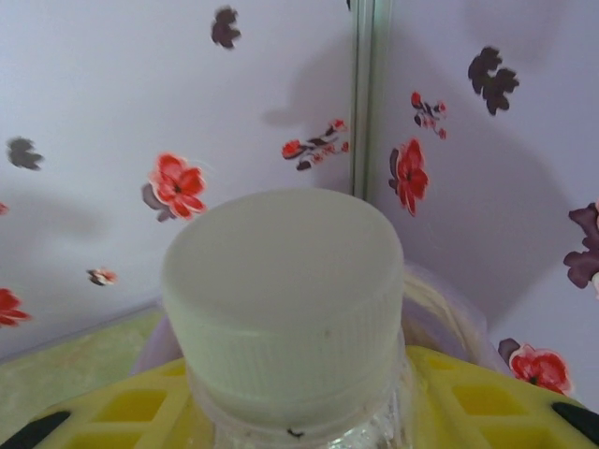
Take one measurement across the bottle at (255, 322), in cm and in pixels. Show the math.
True size ≈ 4.0 cm
Opposite edges: (173, 327), (400, 315)
Apparent size = √((400 - 173)² + (327 - 315)²) = 227 px
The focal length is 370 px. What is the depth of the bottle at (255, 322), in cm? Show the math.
Distance = focal length × true size / apparent size = 370 × 4.0 / 227 = 6.5 cm
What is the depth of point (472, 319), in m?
0.26
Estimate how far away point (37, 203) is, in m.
0.46
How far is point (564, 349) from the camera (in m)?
0.33
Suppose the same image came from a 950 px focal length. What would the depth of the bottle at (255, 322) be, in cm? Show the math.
Distance = focal length × true size / apparent size = 950 × 4.0 / 227 = 16.7 cm
